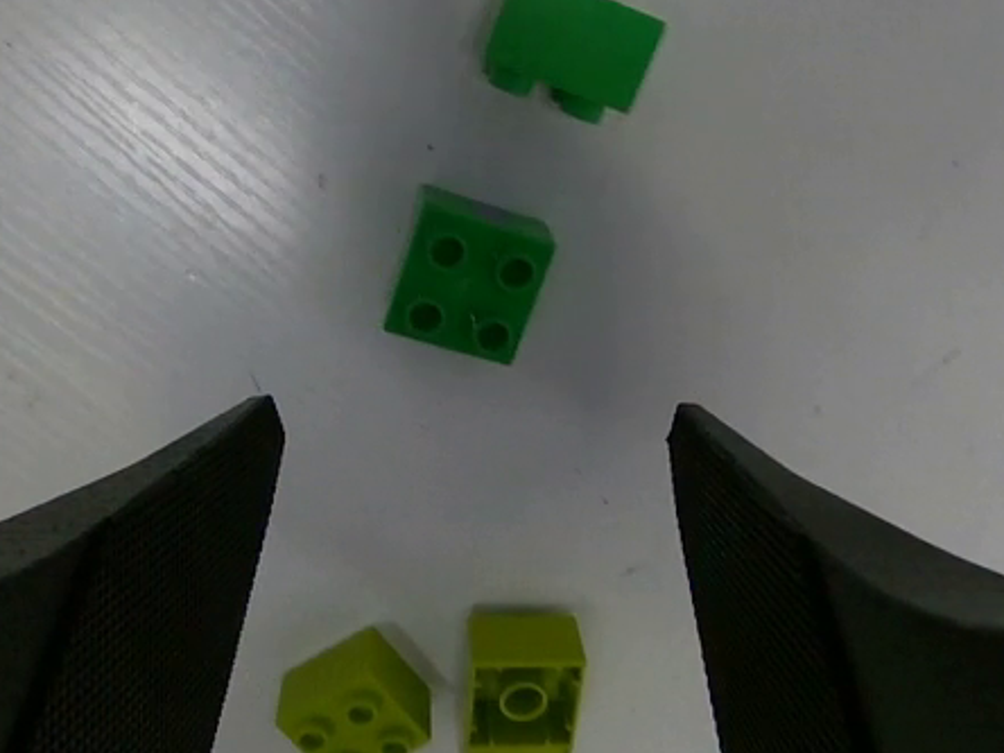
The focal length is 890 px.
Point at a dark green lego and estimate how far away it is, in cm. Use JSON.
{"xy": [561, 35], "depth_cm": 17.0}
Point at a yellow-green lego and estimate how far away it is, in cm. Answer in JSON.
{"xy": [356, 711], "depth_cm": 24.1}
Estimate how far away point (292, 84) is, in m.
0.197
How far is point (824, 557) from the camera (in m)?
0.084
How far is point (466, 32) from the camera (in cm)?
19.6
